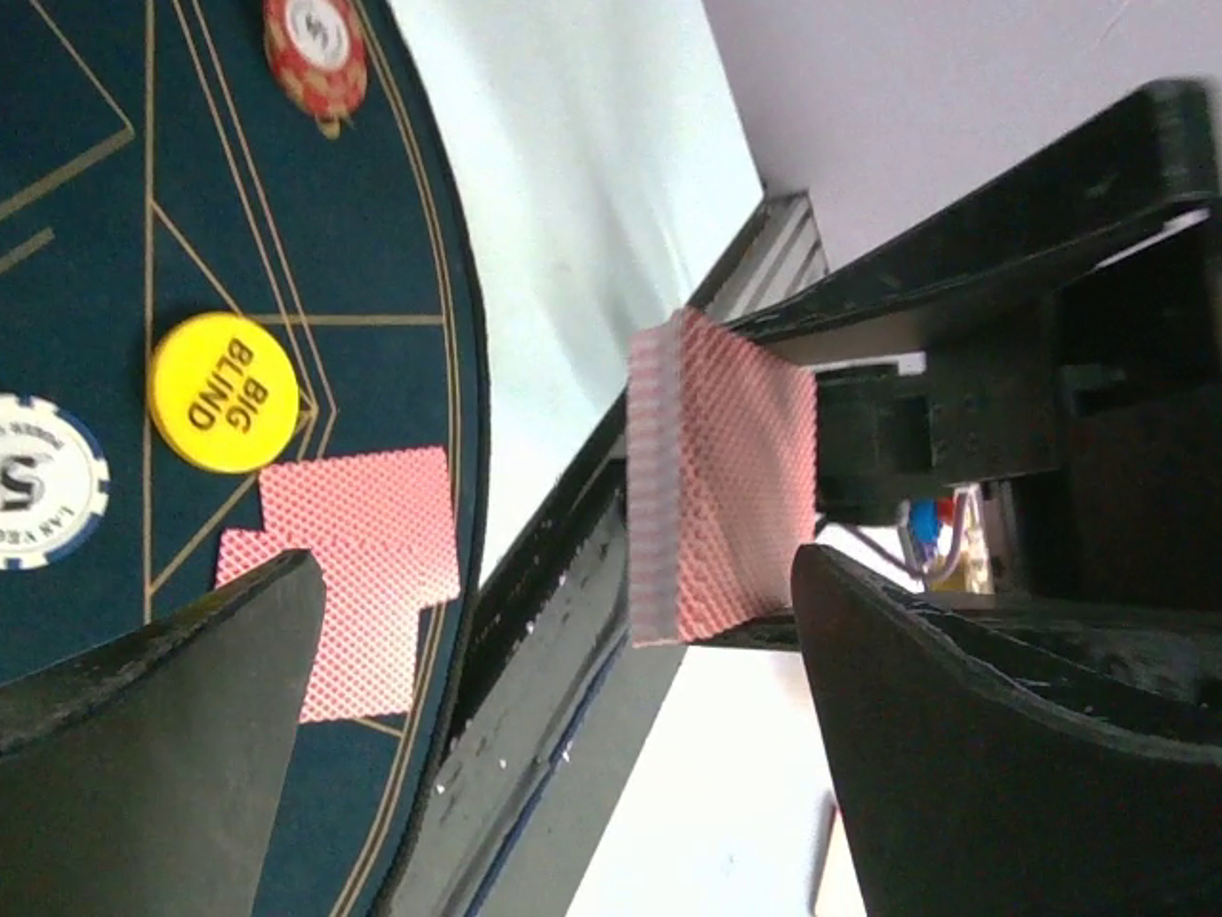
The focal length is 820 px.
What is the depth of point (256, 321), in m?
0.277
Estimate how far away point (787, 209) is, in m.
0.686
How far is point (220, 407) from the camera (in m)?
0.258
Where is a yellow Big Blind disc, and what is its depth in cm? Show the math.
Location: (220, 383)
Edges: (223, 314), (223, 472)
Span in pixels = 472 - 314 = 158 px
Actual span ~ 5.1 cm
Distance = focal length * actual span / span in pixels = 820 * 5.1 / 158 = 26.5 cm
